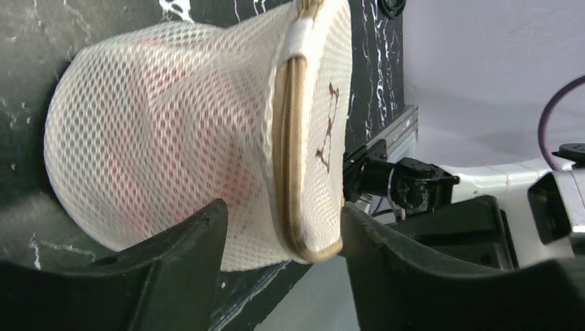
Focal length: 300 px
Operator: For the gripper to line itself up with the white laundry bag at column 198, row 110, does it need to move left or right?
[A] left
[B] right
Robot: A
Operator: The white laundry bag at column 198, row 110: which way does the beige zipper at column 287, row 127 have to move to get there, right or left?
[A] left
[B] right
Robot: A
